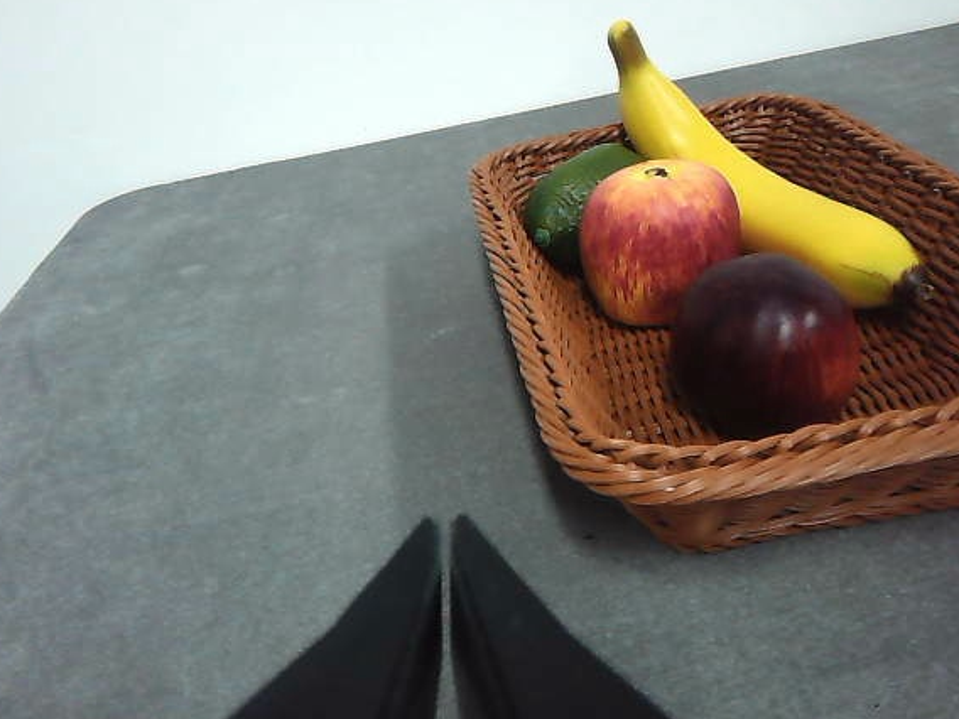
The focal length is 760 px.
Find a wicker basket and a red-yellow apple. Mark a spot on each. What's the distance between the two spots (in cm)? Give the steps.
Wicker basket: at (893, 456), depth ≈ 20.0 cm
Red-yellow apple: at (661, 218), depth ≈ 31.4 cm
Difference in the image plane ≈ 8.7 cm
Depth difference = 31.4 - 20.0 = 11.4 cm
Total distance = √(difference in the image plane² + depth difference²) = √(8.7² + 11.4²) = 14.3 cm
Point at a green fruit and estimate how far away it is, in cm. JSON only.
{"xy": [559, 194], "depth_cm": 38.3}
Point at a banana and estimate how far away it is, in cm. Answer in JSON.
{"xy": [870, 262], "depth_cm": 30.5}
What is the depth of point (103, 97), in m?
0.663
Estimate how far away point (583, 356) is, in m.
0.335
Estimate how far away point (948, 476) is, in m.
0.225
